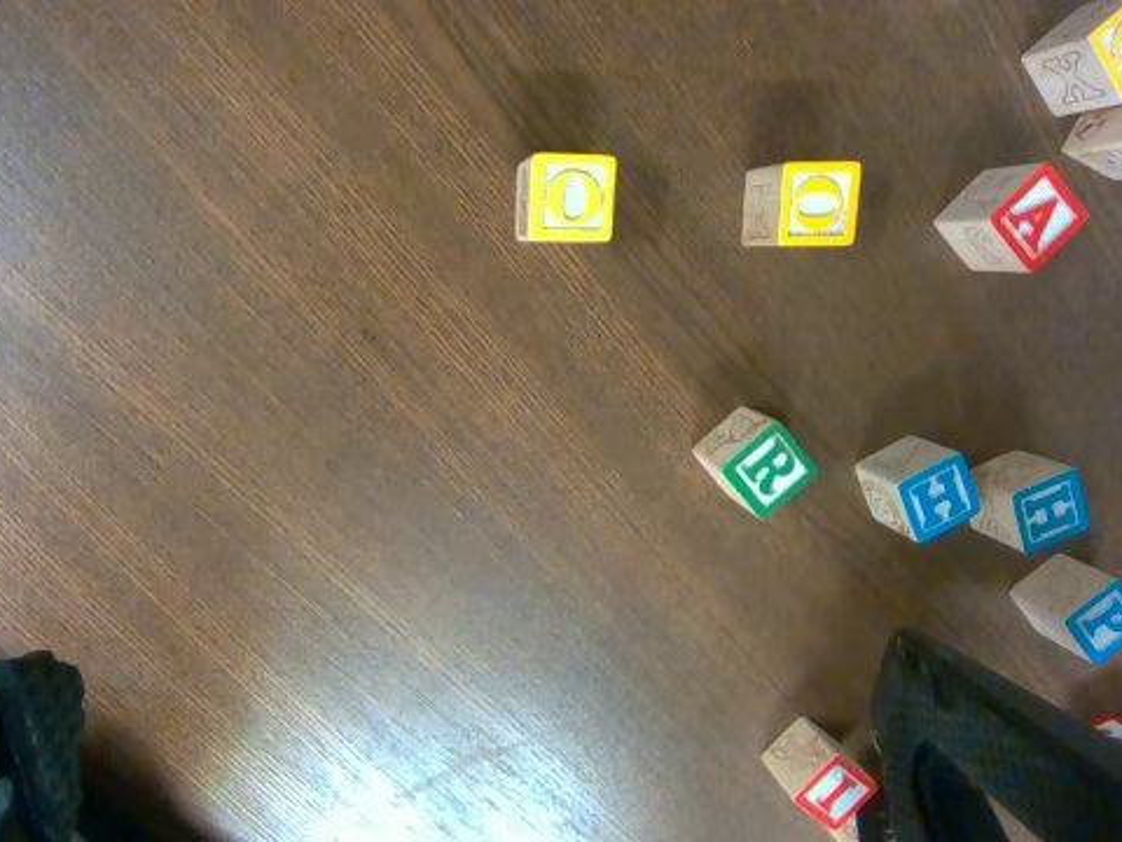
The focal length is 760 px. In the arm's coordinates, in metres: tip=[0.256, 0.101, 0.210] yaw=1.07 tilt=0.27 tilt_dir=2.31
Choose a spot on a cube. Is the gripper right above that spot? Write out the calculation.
Cube: at (798, 190)
Going straight down, the gripper lands at: (403, 396)
Offset right in the picture ≈ 0.144 m
Offset up in the picture ≈ 0.081 m
Picture right, in the arm's axes = (cos(yaw), sin(yaw)) = (cos(1.07), sin(1.07)) = (0.480, 0.877)
Picture up, in the arm's axes = (-sin(yaw), cos(yaw)) = (-0.877, 0.480)
Move = offset right × picture right + offset up × picture up = 0.144 × (0.480, 0.877) + 0.081 × (-0.877, 0.480) = (-0.002, 0.165) m
Target = tip + move = (0.256, 0.101) + (-0.002, 0.165) = (0.254, 0.266) m
Length of the move = √((-0.002)² + 0.165²) = 0.165 m
Lined up (within 0.02 m)? 0.165 ≥ 0.02, so no
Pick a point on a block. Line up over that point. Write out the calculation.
Block: at (1078, 606)
Going straight down, the gripper lands at: (403, 396)
Offset right in the picture ≈ 0.293 m
Offset up in the picture ≈ -0.090 m
Picture right, in the arm's axes = (cos(yaw), sin(yaw)) = (cos(1.07), sin(1.07)) = (0.480, 0.877)
Picture up, in the arm's axes = (-sin(yaw), cos(yaw)) = (-0.877, 0.480)
Move = offset right × picture right + offset up × picture up = 0.293 × (0.480, 0.877) + (-0.090) × (-0.877, 0.480) = (0.220, 0.214) m
Target = tip + move = (0.256, 0.101) + (0.220, 0.214) = (0.476, 0.315) m
Length of the move = √(0.220² + 0.214²) = 0.307 m
Lined up before moving (within 0.02 m)? 0.307 ≥ 0.02, so no
